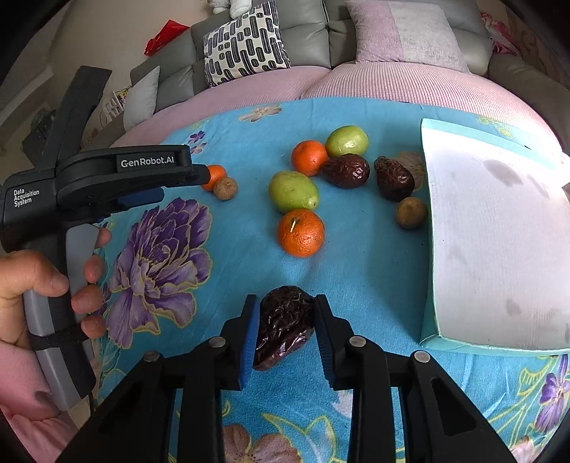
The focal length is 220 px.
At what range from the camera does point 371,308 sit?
12.7 centimetres

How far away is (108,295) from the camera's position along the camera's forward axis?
0.658 feet

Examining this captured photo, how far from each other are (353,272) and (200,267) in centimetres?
12.9

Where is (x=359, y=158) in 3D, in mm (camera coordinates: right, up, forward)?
(67, 77, 175)

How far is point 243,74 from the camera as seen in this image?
676mm

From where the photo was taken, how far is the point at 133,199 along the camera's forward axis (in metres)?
0.175

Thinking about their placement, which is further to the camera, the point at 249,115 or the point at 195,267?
the point at 249,115

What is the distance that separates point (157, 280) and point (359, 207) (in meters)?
0.202

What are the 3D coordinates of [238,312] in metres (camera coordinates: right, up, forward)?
(-0.033, -0.048, 0.150)

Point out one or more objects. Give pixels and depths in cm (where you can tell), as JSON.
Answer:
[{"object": "dark wrinkled date", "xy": [285, 320], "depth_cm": 11.4}, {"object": "green fruit", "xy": [293, 191], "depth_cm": 16.8}, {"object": "small brown fruit", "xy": [410, 212], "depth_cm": 13.8}, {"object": "white tray", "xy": [498, 232]}]

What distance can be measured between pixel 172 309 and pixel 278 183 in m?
0.141

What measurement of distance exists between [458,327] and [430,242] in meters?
0.061

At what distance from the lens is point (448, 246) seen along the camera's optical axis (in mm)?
129

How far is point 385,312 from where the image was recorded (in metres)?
0.122

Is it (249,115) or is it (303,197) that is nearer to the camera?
(303,197)

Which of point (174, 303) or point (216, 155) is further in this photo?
point (216, 155)

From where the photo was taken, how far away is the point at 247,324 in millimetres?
92

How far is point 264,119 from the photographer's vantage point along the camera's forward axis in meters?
0.338
